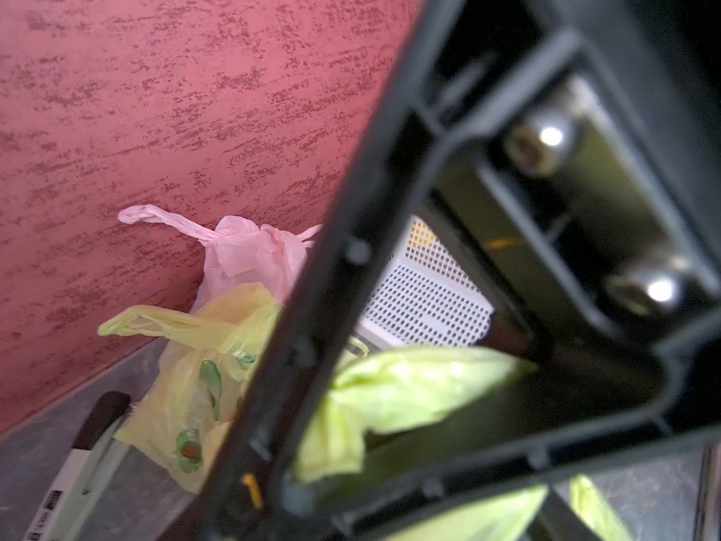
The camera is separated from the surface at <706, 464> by 0.383 metres.
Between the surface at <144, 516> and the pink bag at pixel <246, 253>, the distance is 0.311 metres.
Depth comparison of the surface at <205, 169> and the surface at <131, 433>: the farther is the surface at <205, 169>.
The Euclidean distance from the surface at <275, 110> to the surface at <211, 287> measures 0.288 metres.
